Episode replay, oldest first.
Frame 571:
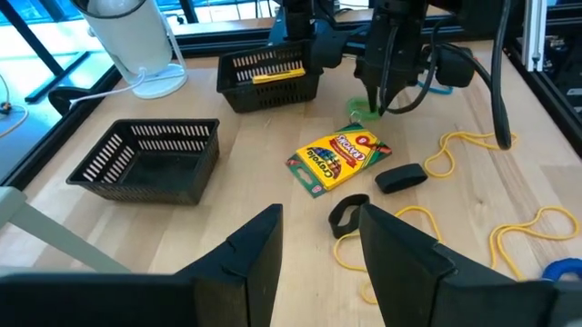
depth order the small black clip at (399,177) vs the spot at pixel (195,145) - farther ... spot at pixel (195,145)
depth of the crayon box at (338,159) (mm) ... 363
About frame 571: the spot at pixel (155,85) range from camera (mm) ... 538
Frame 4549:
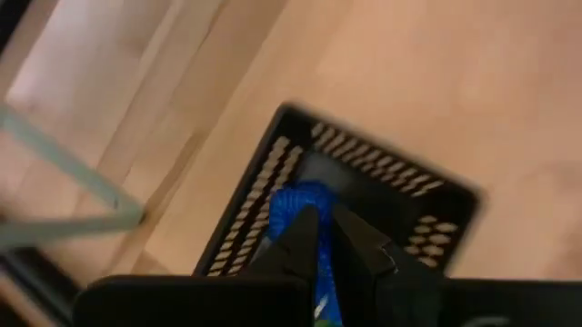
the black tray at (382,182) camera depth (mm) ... 193
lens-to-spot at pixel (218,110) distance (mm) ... 234
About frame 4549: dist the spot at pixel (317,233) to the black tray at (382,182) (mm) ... 124
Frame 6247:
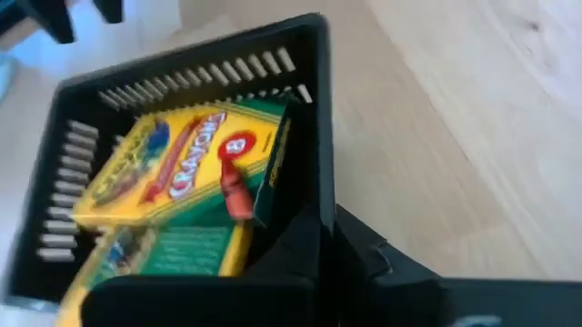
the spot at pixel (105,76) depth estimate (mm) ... 151
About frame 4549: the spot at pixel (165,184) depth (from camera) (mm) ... 238
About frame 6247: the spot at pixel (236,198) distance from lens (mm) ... 111
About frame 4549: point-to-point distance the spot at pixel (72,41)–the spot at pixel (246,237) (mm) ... 253
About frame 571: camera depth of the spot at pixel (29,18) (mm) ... 3268
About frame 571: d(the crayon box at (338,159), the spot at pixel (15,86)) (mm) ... 3329
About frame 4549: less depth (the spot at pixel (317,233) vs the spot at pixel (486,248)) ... spot at pixel (317,233)
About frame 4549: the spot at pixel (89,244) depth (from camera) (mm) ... 247
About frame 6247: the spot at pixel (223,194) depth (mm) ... 115
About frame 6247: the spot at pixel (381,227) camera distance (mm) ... 152
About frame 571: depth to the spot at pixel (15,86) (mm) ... 2513
